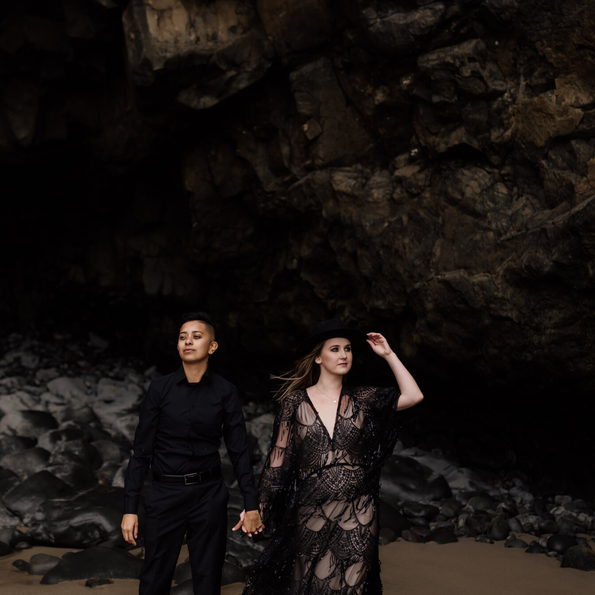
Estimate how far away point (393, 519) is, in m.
6.520
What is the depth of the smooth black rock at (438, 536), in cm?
622.7
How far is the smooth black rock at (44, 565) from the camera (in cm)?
544.9
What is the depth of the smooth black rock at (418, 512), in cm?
686.7
